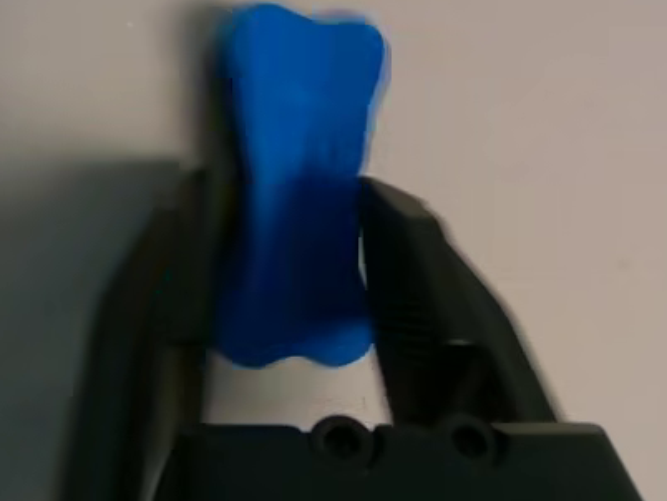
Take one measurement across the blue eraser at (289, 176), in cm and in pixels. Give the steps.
Physical span: about 7.2 cm
Endpoints: (280, 361), (298, 14)
Apparent span = sqrt((298 - 280)^2 + (361 - 14)^2) = 347 px
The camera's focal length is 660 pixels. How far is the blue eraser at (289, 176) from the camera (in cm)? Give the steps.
Depth = focal length * physical span / apparent span = 660 * 7.2 / 347 = 13.7 cm
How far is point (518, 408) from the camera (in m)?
0.08
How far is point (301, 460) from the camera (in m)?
0.06
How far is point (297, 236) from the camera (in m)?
0.13
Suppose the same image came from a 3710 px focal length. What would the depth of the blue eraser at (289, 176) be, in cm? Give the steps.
Depth = focal length * physical span / apparent span = 3710 * 7.2 / 347 = 77.0 cm
